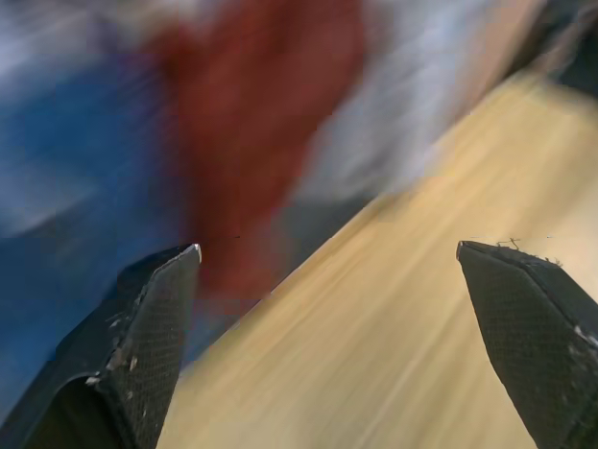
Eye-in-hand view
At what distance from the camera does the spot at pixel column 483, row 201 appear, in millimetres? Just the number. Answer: 320
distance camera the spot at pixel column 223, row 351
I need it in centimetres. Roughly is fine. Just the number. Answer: 22
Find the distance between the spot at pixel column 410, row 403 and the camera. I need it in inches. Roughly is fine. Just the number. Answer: 8
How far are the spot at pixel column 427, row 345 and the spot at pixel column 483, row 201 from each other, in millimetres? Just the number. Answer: 147
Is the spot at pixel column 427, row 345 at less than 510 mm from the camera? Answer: yes
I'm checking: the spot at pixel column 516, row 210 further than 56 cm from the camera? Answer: no
